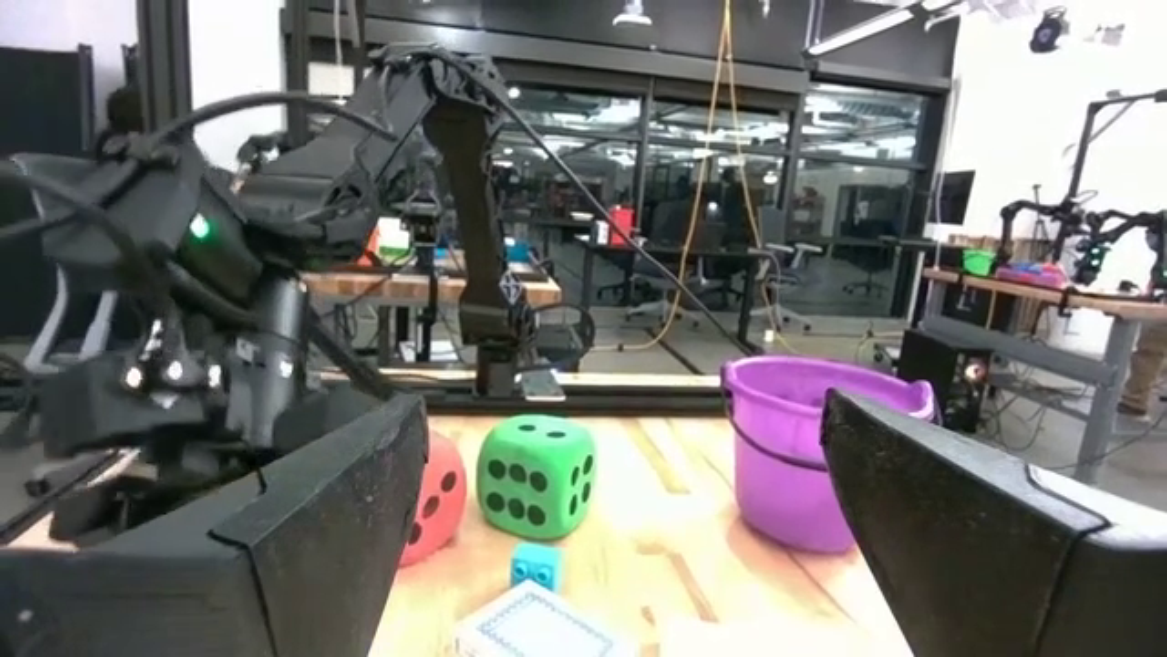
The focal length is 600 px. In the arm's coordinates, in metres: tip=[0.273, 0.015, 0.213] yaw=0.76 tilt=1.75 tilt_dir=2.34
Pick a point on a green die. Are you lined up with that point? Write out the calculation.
Green die: pixel (537, 457)
Spot straight below the gripper: below the picture
Gap right in the picture ≈ -0.040 m
Gap up in the picture ≈ 0.332 m
Picture right, in the arm's axes = (cos(yaw), sin(yaw)) = (cos(0.76), sin(0.76)) = (0.725, 0.689)
Picture up, in the arm's axes = (-sin(yaw), cos(yaw)) = (-0.689, 0.725)
Move = gap right × picture right + gap up × picture up = -0.040 × (0.725, 0.689) + 0.332 × (-0.689, 0.725) = (-0.258, 0.213) m
New position = tip + move = (0.273, 0.015) + (-0.258, 0.213) = (0.015, 0.228) m
Length of the move = √((-0.258)² + 0.213²) = 0.335 m
Lined up (within 0.02 m)? 0.335 ≥ 0.02, so no
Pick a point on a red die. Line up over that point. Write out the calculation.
Red die: pixel (444, 477)
Spot straight below the gripper: below the picture
Gap right in the picture ≈ -0.108 m
Gap up in the picture ≈ 0.313 m
Picture right, in the arm's axes = (cos(yaw), sin(yaw)) = (cos(0.76), sin(0.76)) = (0.725, 0.689)
Picture up, in the arm's axes = (-sin(yaw), cos(yaw)) = (-0.689, 0.725)
Move = gap right × picture right + gap up × picture up = -0.108 × (0.725, 0.689) + 0.313 × (-0.689, 0.725) = (-0.294, 0.153) m
New position = tip + move = (0.273, 0.015) + (-0.294, 0.153) = (-0.021, 0.168) m
Length of the move = √((-0.294)² + 0.153²) = 0.331 m
Already lined up (within 0.02 m)? 0.331 ≥ 0.02, so no
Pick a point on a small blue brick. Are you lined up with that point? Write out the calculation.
Small blue brick: pixel (537, 559)
Spot straight below the gripper: below the picture
Gap right in the picture ≈ -0.034 m
Gap up in the picture ≈ 0.257 m
Picture right, in the arm's axes = (cos(yaw), sin(yaw)) = (cos(0.76), sin(0.76)) = (0.725, 0.689)
Picture up, in the arm's axes = (-sin(yaw), cos(yaw)) = (-0.689, 0.725)
Move = gap right × picture right + gap up × picture up = -0.034 × (0.725, 0.689) + 0.257 × (-0.689, 0.725) = (-0.202, 0.163) m
New position = tip + move = (0.273, 0.015) + (-0.202, 0.163) = (0.071, 0.178) m
Length of the move = √((-0.202)² + 0.163²) = 0.260 m
Lined up (within 0.02 m)? 0.260 ≥ 0.02, so no
